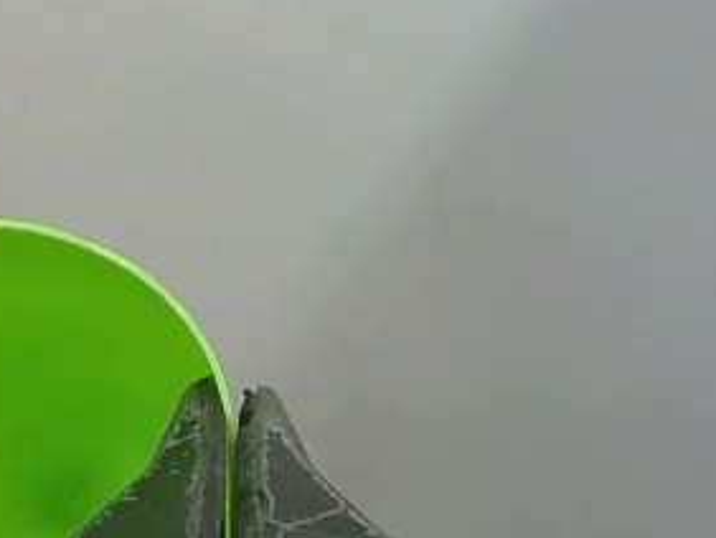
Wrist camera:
the depth at the spot at (443, 455)? Answer: 25.1 in
distance camera the spot at (64, 209) Answer: 22.6 in
Give me the range from the camera to the spot at (506, 508). Answer: 25.7 in
I'm checking: the spot at (458, 343) further than 10 in from the camera? (yes/no) Answer: Yes
Would the spot at (120, 171) be more than 40 in from the camera in this shot? (yes/no) Answer: No
What's the depth to the spot at (351, 163)? Answer: 22.1 in
Estimate depth: the spot at (133, 419). Answer: 6.8 in
distance from the spot at (64, 209) to the spot at (351, 163)? Answer: 6.8 in
